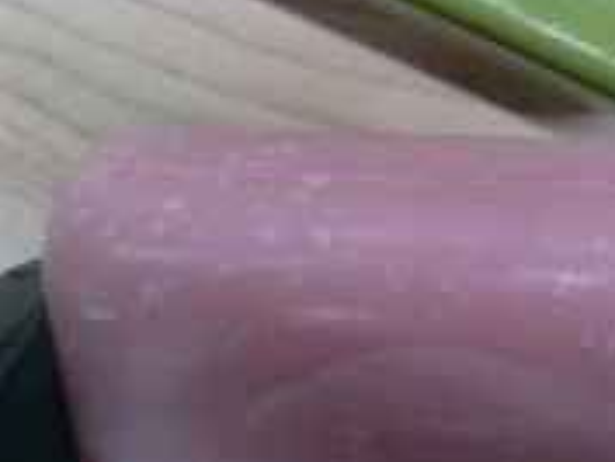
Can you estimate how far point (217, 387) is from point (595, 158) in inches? about 1.7 inches
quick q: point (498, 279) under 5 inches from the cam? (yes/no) yes
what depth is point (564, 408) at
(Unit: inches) about 2.7 inches
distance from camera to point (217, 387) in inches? about 2.8 inches
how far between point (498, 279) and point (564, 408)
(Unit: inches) about 0.6 inches
